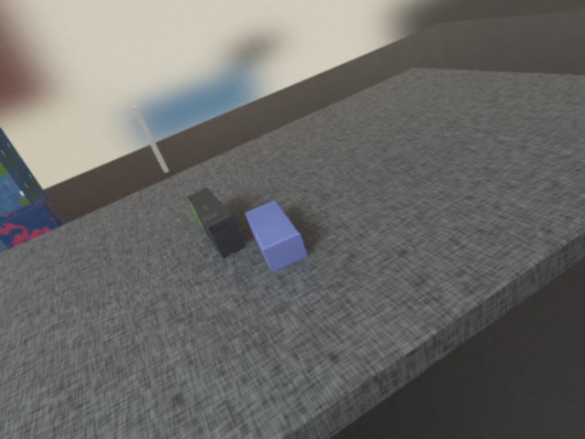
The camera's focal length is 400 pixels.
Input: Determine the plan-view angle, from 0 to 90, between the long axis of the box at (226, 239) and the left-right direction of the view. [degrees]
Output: 63
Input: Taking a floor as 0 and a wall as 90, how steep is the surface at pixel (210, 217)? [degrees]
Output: 0
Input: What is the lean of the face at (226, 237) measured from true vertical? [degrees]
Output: 0
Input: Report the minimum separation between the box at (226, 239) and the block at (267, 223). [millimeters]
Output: 12
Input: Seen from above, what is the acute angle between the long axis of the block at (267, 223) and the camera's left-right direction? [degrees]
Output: 71
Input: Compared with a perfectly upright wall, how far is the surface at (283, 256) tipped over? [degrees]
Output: 0
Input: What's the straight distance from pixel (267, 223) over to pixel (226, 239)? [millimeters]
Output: 48
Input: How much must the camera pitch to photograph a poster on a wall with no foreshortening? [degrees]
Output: 29
